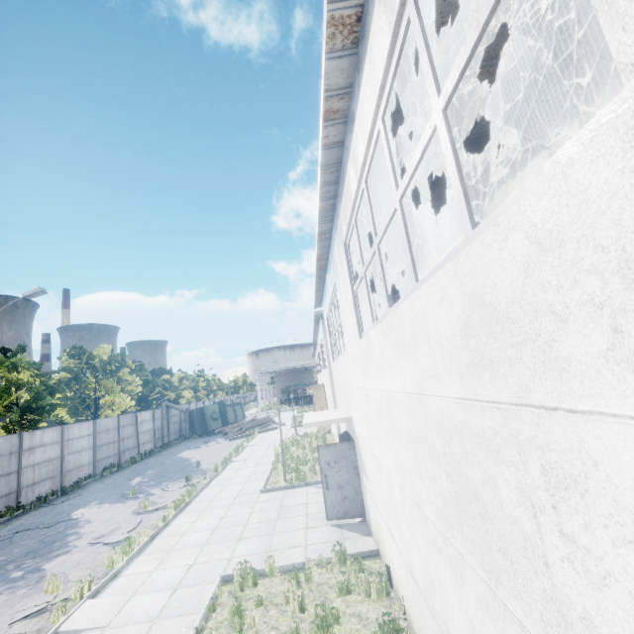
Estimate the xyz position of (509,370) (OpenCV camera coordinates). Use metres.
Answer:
(1.05, 0.29, 1.72)

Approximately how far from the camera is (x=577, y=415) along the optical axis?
1.32m

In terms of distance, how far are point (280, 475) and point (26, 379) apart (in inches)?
696

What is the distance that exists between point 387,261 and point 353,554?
8843 mm

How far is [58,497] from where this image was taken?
1708 cm

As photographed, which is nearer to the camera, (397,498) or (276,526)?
(397,498)

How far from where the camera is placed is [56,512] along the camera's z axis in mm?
14641

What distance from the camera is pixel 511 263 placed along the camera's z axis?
1.59 m

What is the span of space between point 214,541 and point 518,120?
12860 mm

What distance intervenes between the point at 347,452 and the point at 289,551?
2.96m

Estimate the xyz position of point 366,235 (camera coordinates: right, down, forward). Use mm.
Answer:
(1408, -2346, 9102)

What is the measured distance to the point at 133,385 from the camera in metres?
29.8

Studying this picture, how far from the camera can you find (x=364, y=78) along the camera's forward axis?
3695 millimetres

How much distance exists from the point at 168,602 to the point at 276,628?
111 inches

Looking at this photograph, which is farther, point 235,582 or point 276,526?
point 276,526

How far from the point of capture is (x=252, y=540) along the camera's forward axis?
9.20 meters

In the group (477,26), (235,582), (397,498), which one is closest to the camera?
(477,26)

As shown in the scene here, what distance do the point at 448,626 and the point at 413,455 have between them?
1674mm

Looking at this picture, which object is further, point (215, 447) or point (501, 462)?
point (215, 447)

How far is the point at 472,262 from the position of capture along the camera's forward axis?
1949 millimetres

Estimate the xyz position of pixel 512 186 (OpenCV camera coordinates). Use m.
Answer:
(5.17, -3.44, 8.38)

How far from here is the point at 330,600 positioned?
623 centimetres

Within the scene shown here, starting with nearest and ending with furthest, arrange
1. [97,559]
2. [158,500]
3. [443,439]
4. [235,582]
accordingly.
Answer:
[443,439] → [235,582] → [97,559] → [158,500]
